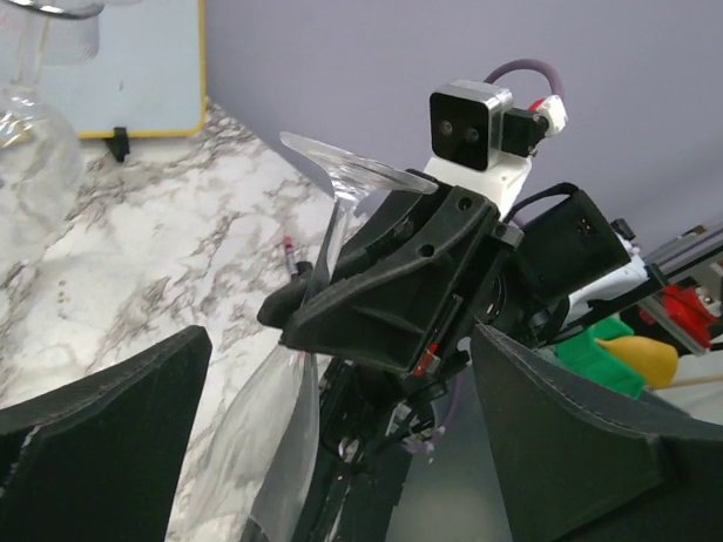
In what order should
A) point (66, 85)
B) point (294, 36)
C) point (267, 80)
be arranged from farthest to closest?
1. point (267, 80)
2. point (294, 36)
3. point (66, 85)

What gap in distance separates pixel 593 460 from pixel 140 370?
94 millimetres

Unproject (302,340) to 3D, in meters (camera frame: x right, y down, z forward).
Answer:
(-0.025, 0.029, 0.193)

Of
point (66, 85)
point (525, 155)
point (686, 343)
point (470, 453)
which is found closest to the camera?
point (525, 155)

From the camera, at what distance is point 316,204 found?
0.70 m

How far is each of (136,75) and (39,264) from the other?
0.24 meters

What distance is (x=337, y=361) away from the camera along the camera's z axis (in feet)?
1.86

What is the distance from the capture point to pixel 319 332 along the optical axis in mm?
200

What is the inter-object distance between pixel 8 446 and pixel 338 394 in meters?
0.49

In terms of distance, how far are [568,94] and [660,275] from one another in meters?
0.25

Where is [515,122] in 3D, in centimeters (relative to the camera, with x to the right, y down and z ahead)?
(8.1, -7.8, 24.1)

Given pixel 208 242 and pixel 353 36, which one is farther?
pixel 353 36

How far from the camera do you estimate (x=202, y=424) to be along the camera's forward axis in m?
0.44

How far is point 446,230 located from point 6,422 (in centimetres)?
18.8

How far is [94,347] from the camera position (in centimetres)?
42.3

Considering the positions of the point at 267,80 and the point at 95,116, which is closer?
the point at 95,116

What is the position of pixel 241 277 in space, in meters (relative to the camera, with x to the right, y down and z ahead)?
(-0.146, 0.008, 0.556)

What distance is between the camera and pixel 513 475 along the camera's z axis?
0.356 feet

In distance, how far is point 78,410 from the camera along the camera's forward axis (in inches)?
3.21

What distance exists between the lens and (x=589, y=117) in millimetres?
584

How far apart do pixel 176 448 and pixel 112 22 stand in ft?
1.75

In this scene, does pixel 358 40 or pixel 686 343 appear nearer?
pixel 358 40

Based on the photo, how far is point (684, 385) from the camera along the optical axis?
2509 millimetres
